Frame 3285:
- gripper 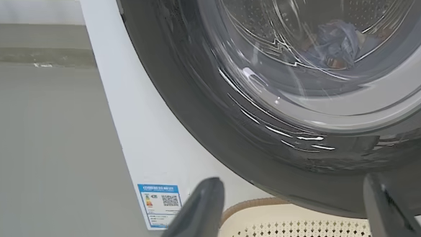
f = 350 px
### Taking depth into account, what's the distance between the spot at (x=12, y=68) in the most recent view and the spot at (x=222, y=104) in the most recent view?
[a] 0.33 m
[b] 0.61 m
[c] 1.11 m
c

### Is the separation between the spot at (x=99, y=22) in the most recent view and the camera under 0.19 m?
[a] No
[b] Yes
a

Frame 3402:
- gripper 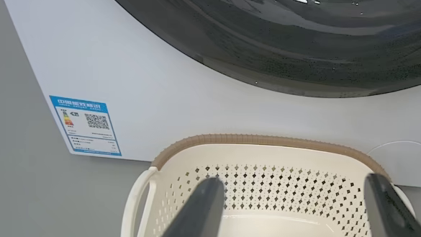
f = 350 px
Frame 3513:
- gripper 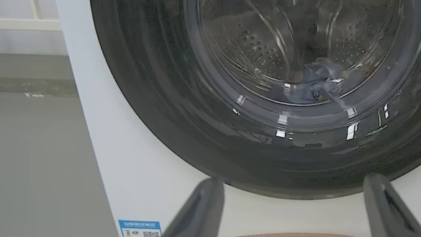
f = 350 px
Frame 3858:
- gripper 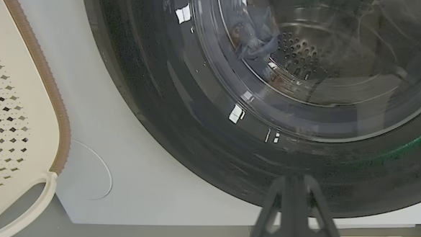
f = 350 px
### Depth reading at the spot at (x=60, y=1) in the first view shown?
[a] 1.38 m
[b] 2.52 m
a

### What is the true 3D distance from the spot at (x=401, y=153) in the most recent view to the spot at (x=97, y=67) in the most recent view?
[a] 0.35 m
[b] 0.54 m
a

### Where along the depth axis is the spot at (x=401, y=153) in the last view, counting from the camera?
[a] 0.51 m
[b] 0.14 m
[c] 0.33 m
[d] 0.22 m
c

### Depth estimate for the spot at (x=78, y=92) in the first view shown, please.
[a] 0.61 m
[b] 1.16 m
b

